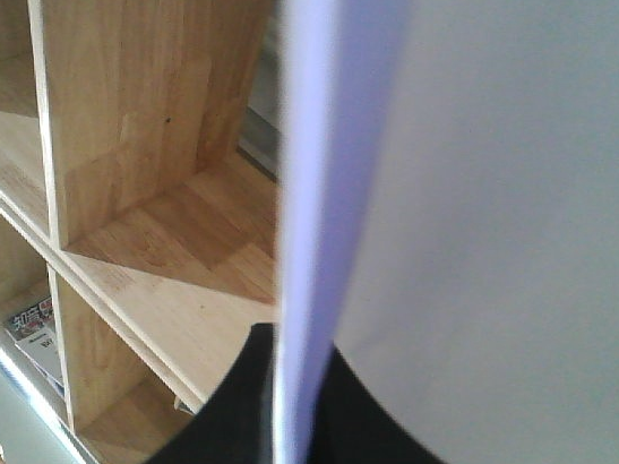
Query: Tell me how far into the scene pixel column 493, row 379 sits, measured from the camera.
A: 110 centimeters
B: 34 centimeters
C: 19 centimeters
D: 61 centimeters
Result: B
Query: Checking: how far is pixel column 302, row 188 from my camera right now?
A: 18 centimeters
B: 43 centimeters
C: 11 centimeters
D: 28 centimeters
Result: C
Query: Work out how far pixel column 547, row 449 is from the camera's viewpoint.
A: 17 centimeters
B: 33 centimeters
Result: B
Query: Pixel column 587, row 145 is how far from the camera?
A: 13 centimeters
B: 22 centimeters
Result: B
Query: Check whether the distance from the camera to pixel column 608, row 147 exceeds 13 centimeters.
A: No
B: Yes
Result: B
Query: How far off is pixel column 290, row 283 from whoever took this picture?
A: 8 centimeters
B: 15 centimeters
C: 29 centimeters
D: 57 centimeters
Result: A
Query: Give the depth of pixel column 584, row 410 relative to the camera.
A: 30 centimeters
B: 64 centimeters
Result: A
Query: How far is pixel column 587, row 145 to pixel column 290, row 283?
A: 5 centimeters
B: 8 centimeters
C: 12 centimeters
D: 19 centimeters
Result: D
